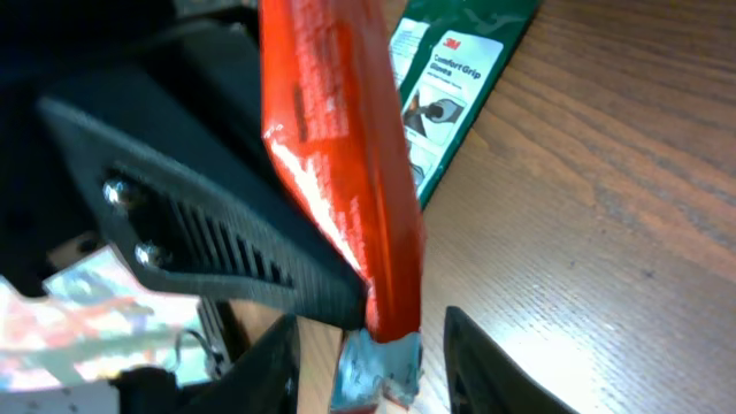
lateral correction for the green glove pack:
right
the green glove pack forward separation from the fingertips along the approach axis:
262 millimeters
